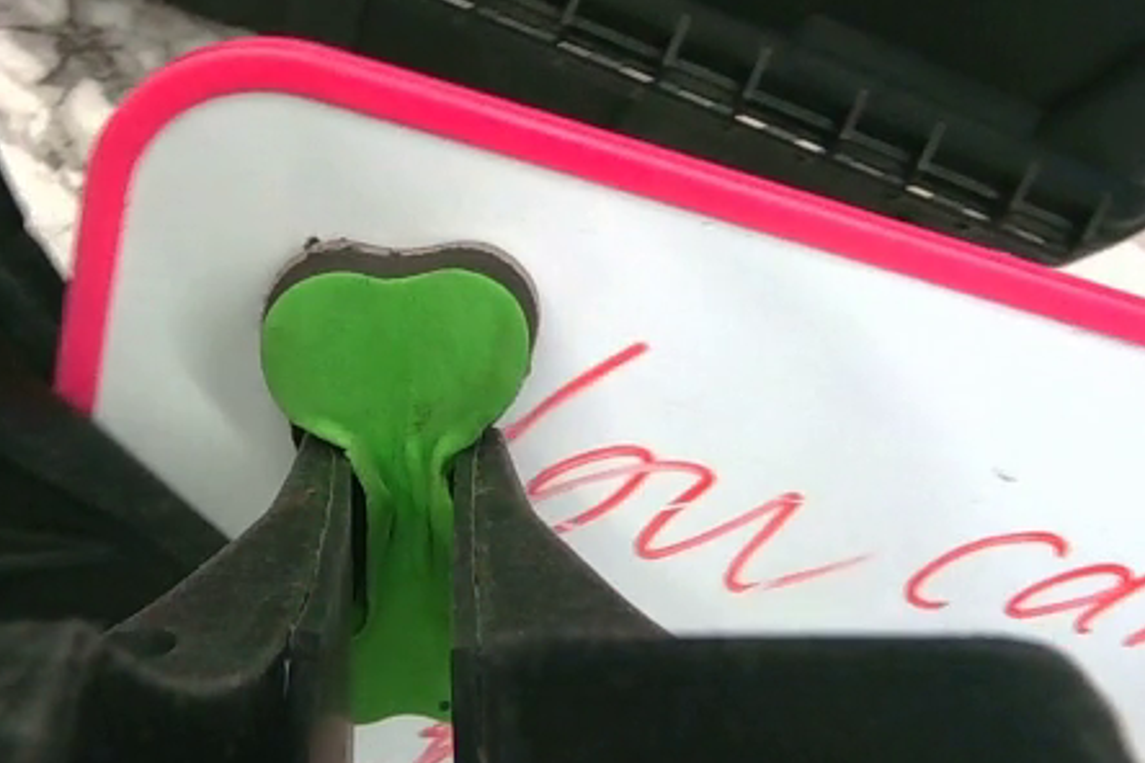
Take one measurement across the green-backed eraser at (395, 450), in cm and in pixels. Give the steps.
Physical size ≈ 6.3 cm
Opposite edges: (387, 718), (401, 255)
Size in the image = √((401 − 387)² + (718 − 255)²) = 463 px
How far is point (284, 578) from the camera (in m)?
0.09
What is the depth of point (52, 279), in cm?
16.1
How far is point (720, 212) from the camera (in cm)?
13.7
